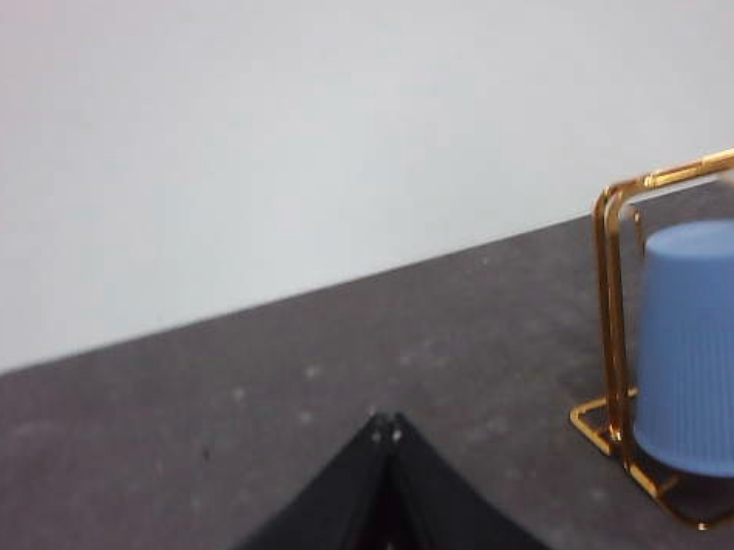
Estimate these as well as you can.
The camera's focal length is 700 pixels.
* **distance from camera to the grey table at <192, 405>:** 59 centimetres
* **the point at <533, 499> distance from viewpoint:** 40 centimetres
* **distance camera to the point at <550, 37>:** 76 centimetres
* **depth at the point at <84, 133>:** 69 centimetres
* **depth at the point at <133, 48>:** 68 centimetres
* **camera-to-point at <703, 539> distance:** 35 centimetres
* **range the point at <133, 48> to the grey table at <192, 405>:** 34 centimetres
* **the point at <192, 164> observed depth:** 72 centimetres
